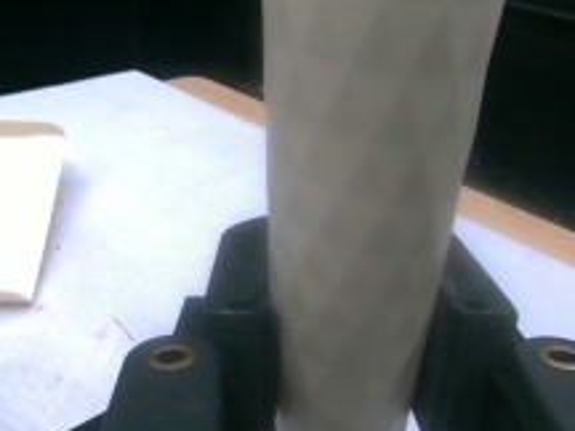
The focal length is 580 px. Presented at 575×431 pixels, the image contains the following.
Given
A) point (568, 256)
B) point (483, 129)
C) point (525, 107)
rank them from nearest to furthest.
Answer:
1. point (568, 256)
2. point (525, 107)
3. point (483, 129)

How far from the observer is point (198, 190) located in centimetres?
47.9

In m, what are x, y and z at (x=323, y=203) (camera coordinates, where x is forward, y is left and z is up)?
(0.066, -0.004, 0.001)

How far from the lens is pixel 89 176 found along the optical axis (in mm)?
475

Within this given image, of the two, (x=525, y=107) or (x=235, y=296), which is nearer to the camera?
(x=235, y=296)

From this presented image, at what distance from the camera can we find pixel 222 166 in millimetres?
523

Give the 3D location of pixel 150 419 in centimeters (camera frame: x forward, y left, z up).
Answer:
(5.9, 1.4, -2.1)

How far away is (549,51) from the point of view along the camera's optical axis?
68.41 inches

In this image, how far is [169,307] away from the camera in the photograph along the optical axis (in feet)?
1.140

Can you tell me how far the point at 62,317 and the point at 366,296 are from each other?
297 millimetres

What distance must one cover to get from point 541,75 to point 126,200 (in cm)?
164.8

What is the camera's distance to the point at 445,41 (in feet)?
0.185

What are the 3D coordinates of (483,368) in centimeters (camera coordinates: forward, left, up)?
(7.6, -2.6, -2.1)

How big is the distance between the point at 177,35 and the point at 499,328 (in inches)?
61.62

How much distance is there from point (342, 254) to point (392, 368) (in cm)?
2.2

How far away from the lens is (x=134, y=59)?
1.436m

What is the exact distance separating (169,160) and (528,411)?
477 mm

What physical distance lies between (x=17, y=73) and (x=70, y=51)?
13.6 centimetres

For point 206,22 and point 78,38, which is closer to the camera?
point 78,38

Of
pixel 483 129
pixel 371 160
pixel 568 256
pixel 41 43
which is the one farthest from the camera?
pixel 483 129

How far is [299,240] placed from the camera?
71mm

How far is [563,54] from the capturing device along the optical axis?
1.701 m

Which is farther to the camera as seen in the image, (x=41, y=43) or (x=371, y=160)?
(x=41, y=43)
